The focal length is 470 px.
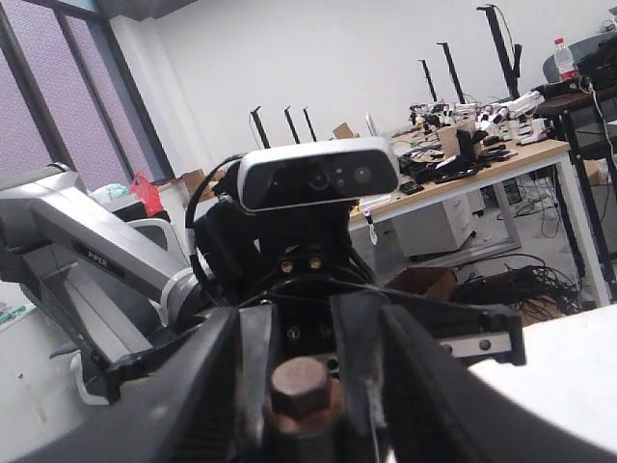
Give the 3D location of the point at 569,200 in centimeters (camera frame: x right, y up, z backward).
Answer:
(90.3, 3.3, -165.4)

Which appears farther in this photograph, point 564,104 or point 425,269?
point 425,269

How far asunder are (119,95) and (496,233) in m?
3.231

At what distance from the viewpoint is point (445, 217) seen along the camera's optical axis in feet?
9.330

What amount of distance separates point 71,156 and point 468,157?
9.328 feet

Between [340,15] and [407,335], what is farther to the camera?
[340,15]

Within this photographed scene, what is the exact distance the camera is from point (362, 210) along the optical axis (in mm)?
1708

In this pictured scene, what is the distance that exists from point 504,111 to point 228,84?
2884 mm

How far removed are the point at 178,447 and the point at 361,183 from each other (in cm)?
15.5

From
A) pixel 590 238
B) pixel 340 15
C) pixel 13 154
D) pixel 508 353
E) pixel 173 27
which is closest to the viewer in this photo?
pixel 508 353

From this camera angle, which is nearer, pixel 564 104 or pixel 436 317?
pixel 436 317

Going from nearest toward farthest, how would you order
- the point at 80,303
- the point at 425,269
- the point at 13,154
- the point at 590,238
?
the point at 80,303 < the point at 590,238 < the point at 425,269 < the point at 13,154

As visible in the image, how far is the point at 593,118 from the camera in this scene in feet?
5.993

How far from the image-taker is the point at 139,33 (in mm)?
4180

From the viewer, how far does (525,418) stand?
0.233 ft

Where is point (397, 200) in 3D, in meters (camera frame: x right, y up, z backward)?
(0.312, 0.033, -1.671)

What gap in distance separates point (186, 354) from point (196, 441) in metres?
0.018

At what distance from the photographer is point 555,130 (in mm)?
1730

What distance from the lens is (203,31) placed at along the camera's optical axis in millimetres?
4091

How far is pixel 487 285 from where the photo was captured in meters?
1.945

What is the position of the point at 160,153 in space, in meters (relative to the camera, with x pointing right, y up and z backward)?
(-1.381, 0.515, -4.373)

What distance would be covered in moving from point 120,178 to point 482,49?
2988 mm

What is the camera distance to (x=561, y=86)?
1.844m
